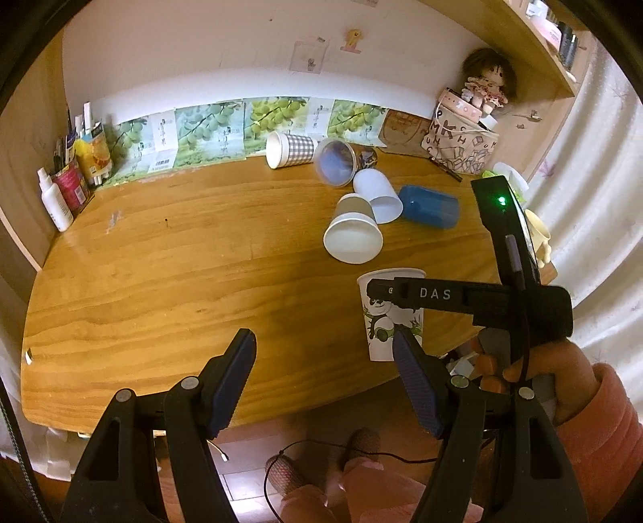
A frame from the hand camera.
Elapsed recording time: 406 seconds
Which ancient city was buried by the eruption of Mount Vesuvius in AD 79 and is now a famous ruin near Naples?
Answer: Pompeii
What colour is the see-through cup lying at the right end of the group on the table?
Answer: Blue
What depth would a depth sensor at the camera report for point (224, 400)?
Answer: 0.068 m
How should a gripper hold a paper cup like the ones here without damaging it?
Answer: Squeeze gently so it doesn't crush
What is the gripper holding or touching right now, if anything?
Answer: A paper cup with a panda design
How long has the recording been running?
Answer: 406 seconds
I want to know how far the wooden table at (181, 262) is from the camera.
Answer: 0.279 m
Which is at a greater distance from the camera, point (281, 115) or point (286, 324)?
Answer: point (281, 115)
